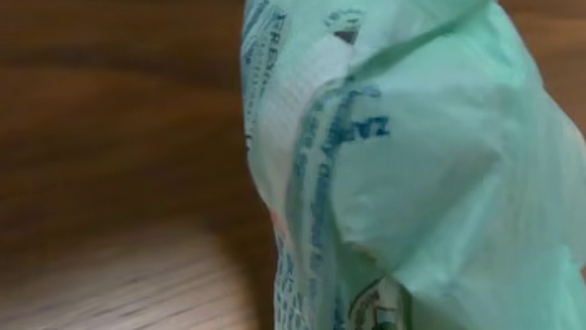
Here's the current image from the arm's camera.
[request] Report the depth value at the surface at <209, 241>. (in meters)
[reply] approx. 0.131 meters
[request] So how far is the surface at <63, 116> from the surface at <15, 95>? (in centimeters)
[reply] approx. 0.9 centimeters
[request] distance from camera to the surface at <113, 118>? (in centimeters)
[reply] approx. 12.1 centimeters
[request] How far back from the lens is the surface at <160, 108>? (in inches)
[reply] approx. 4.9 inches
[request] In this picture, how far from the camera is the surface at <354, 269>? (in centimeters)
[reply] approx. 6.2 centimeters
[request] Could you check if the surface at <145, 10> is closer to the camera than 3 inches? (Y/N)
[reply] N
